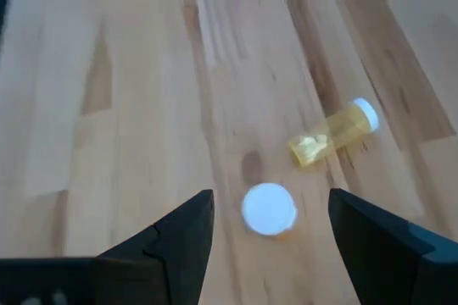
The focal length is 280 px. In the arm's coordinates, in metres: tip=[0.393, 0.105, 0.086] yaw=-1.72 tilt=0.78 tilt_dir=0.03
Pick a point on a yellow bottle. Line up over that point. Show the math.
Yellow bottle: at (332, 134)
Where the gripper would land: (281, 214)
Offset right in the image: about 0.037 m
Offset up in the image: about 0.070 m
Image right, in the arm's axes = (cos(yaw), sin(yaw)) = (cos(-1.72), sin(-1.72)) = (-0.149, -0.989)
Image up, in the arm's axes = (-sin(yaw), cos(yaw)) = (0.989, -0.149)
Move = offset right * image right + offset up * image up = 0.037 * (-0.149, -0.989) + 0.070 * (0.989, -0.149) = (0.064, -0.047) m
Target = tip + move = (0.393, 0.105) + (0.064, -0.047) = (0.457, 0.058) m
Length of the move = sqrt(0.064^2 + (-0.047)^2) = 0.079 m
Lined up already (within 0.02 m)? 0.079 >= 0.02, so no
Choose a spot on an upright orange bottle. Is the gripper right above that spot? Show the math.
Upright orange bottle: at (269, 208)
Where the gripper would land: (281, 214)
Offset right in the image: about -0.007 m
Offset up in the image: about 0.003 m
Image right, in the arm's axes = (cos(yaw), sin(yaw)) = (cos(-1.72), sin(-1.72)) = (-0.149, -0.989)
Image up, in the arm's axes = (-sin(yaw), cos(yaw)) = (0.989, -0.149)
Move = offset right * image right + offset up * image up = -0.007 * (-0.149, -0.989) + 0.003 * (0.989, -0.149) = (0.004, 0.006) m
Target = tip + move = (0.393, 0.105) + (0.004, 0.006) = (0.397, 0.111) m
Length of the move = sqrt(0.004^2 + 0.006^2) = 0.007 m
Lined up (within 0.02 m)? 0.007 < 0.02, so yes
